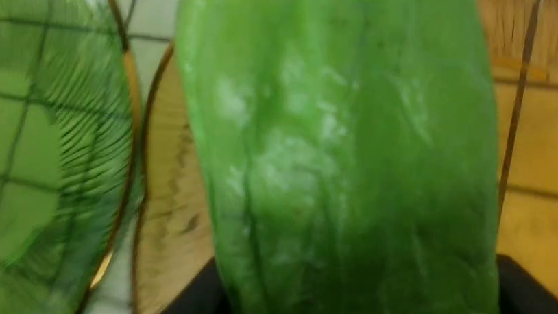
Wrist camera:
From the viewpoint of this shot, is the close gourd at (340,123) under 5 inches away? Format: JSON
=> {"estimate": true}
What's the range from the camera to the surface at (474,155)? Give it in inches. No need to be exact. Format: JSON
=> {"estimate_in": 3}
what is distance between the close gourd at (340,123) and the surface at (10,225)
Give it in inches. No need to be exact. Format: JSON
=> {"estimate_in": 11}
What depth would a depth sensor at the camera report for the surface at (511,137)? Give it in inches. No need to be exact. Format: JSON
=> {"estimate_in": 9}
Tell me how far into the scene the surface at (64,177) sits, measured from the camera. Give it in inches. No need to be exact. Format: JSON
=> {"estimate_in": 12}
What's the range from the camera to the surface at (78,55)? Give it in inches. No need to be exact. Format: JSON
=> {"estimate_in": 12}
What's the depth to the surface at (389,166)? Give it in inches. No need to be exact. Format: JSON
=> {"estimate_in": 3}
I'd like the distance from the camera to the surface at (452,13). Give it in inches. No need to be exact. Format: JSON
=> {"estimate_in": 3}
